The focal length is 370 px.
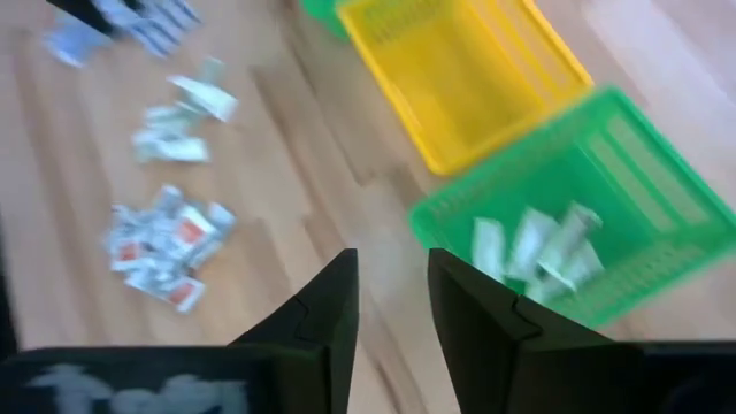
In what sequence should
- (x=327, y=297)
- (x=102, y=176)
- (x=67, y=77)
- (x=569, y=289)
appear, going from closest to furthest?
(x=327, y=297) → (x=569, y=289) → (x=102, y=176) → (x=67, y=77)

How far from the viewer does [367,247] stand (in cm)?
30.0

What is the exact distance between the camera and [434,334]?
278mm

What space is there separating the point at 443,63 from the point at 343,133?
0.10 metres

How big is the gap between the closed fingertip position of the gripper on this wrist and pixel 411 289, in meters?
0.18

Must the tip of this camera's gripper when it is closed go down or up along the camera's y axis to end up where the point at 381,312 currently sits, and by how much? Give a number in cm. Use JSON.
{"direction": "down", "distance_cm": 6.4}

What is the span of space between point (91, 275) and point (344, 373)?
0.38 meters

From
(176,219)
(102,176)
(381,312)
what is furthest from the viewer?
(102,176)

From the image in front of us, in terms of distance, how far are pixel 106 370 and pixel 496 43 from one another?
32.7cm

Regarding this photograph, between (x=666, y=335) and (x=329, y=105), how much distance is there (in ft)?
0.99

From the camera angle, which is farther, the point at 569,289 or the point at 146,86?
the point at 146,86

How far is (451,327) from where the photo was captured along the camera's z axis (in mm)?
85

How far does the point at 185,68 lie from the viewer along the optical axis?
371 mm

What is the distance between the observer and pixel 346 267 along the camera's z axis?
3.58 inches

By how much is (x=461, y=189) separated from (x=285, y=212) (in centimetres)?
15.4

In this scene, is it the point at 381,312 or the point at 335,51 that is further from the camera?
the point at 335,51

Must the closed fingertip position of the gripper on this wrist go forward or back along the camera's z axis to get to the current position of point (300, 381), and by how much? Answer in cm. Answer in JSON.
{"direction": "back", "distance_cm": 6.8}

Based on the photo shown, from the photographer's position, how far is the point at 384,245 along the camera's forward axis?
0.30m

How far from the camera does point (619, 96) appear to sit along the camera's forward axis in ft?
0.73

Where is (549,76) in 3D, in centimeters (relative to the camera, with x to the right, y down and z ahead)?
(12.7, -8.9, 25.9)

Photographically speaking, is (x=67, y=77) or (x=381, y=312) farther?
(x=67, y=77)

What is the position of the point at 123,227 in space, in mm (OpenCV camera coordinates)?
(-226, 21, 347)

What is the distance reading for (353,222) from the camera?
0.31 m

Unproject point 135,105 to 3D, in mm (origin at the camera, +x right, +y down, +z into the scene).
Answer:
(-234, -101, 376)

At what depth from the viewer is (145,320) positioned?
0.33 meters

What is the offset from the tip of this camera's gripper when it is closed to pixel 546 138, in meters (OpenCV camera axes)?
(0.106, -0.061, 0.132)

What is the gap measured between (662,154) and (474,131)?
12.1cm
